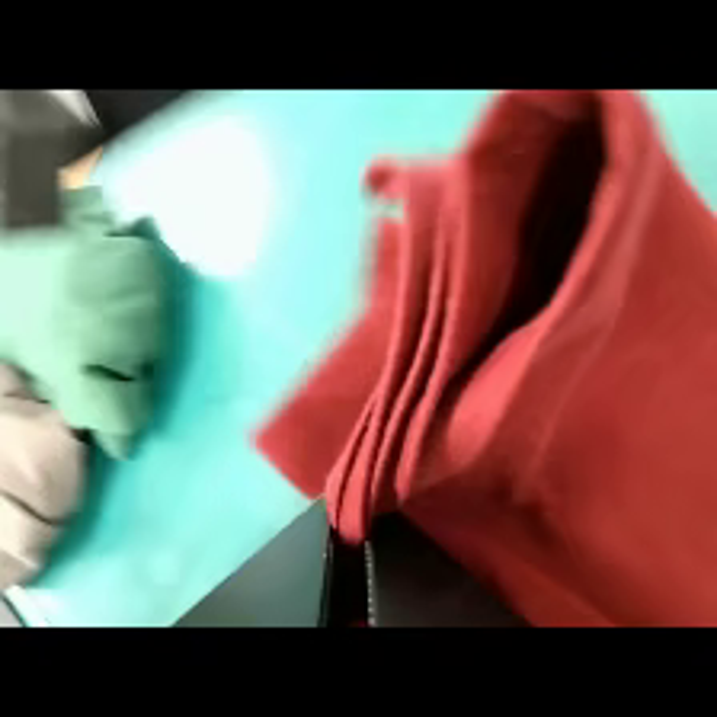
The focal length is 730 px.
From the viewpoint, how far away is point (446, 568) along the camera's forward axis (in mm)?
125

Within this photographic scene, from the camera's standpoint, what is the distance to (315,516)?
0.155m

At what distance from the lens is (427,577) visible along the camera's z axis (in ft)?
0.398
